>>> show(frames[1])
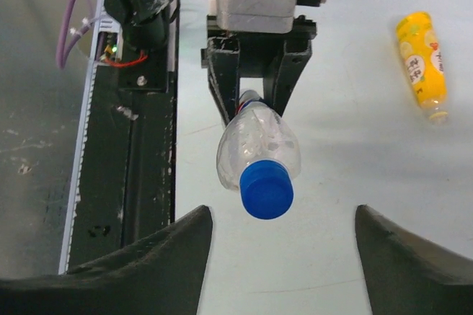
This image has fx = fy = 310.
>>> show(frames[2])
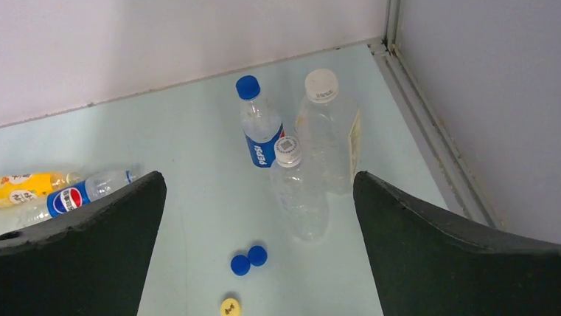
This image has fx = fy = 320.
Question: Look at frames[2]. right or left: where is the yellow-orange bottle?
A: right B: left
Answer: B

